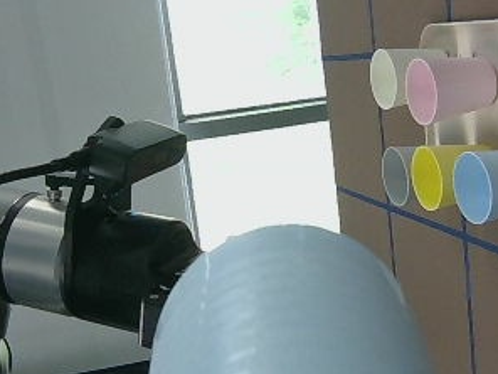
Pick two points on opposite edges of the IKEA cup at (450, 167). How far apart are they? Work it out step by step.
True span ≈ 6.8 cm
Opposite edges: (450, 145), (450, 204)
Span in pixels = 204 - 145 = 59 px
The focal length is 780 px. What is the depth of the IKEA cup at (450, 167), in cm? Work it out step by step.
Distance = focal length * true span / span in pixels = 780 * 6.8 / 59 = 89.9 cm
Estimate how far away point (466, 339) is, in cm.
106.8
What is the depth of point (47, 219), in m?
0.466
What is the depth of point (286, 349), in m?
0.131
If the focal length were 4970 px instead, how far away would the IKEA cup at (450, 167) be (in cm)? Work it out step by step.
Distance = focal length * true span / span in pixels = 4970 * 6.8 / 59 = 572.8 cm
